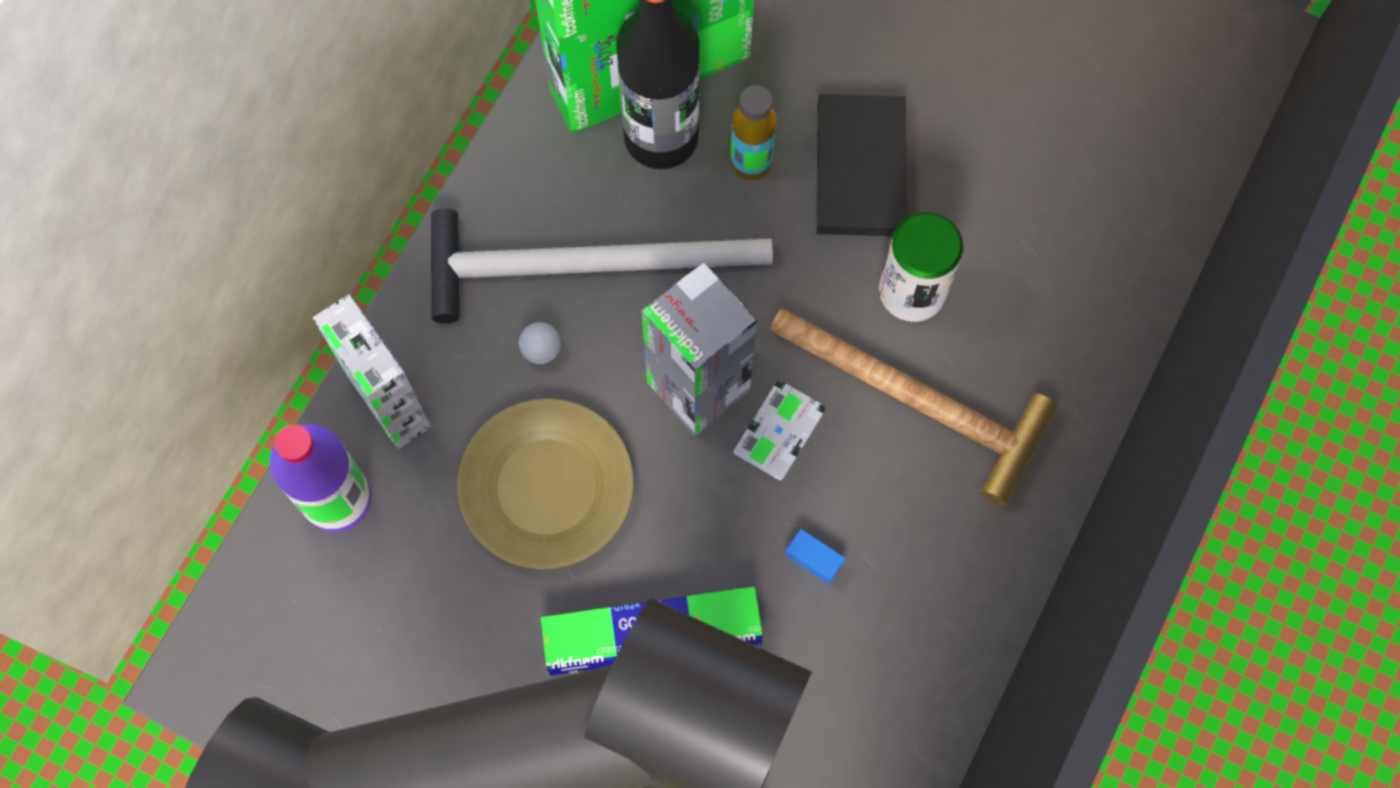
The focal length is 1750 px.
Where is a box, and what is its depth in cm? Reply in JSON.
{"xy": [861, 164], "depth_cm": 173.3}
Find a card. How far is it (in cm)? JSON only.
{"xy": [779, 430], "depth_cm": 167.1}
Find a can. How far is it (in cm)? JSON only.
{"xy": [920, 266], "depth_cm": 159.2}
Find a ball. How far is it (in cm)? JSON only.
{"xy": [540, 343], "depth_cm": 165.7}
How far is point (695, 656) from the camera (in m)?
1.013
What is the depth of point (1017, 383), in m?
1.687
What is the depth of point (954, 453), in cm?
166.5
